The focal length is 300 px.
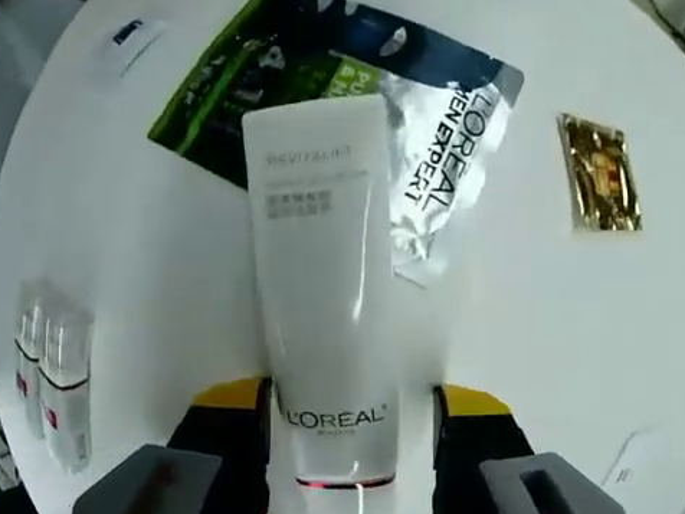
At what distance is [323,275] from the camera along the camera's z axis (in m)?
0.102

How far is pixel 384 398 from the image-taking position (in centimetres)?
9.3

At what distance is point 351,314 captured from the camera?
100 millimetres

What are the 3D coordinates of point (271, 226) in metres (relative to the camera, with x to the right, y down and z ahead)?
(-0.025, -0.011, 0.107)

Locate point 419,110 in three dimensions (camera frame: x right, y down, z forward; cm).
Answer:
(3.4, -6.4, 11.9)

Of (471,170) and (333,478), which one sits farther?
(471,170)

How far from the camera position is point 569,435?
11.7 cm

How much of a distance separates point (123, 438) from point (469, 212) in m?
0.225

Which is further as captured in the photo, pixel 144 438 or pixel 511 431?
pixel 144 438

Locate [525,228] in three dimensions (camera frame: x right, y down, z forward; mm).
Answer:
(83, -12, 120)

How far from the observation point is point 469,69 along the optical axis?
11.9cm

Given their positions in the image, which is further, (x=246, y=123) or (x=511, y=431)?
(x=246, y=123)

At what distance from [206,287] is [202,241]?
0.066ft

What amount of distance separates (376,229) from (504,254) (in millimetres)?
61

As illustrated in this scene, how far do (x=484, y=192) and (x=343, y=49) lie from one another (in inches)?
3.66

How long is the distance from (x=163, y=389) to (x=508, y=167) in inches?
7.73

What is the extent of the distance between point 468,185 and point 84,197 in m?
0.202

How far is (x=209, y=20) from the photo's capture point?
12.6 centimetres

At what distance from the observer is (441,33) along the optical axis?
0.395 ft

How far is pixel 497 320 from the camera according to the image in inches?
4.72

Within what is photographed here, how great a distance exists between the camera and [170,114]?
124 millimetres
